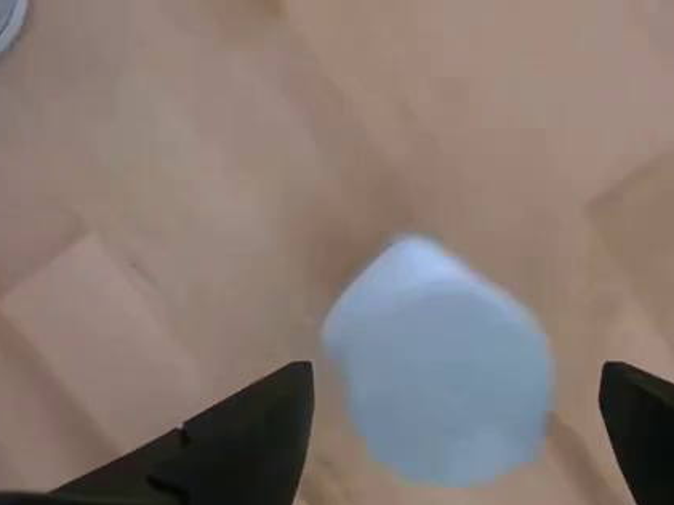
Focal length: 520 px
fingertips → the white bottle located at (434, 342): 1 cm
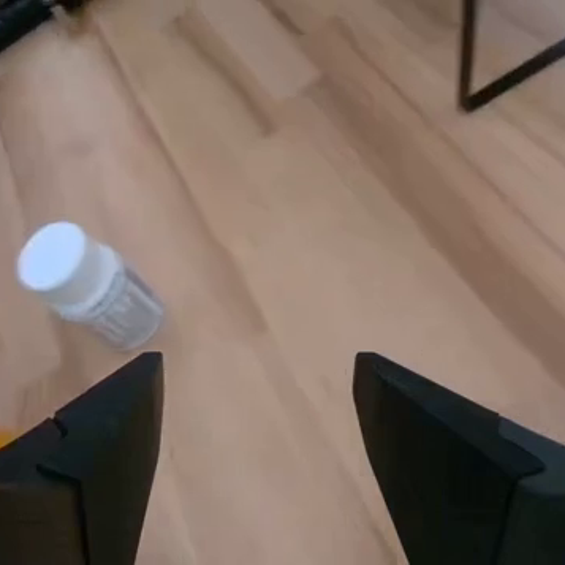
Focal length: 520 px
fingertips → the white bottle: 19 cm
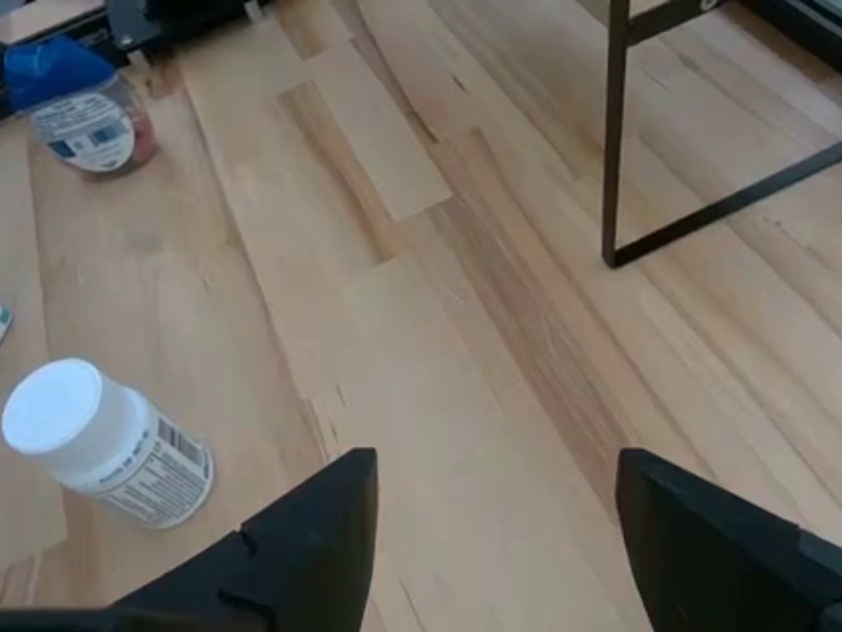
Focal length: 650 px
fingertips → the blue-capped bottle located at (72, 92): 45 cm
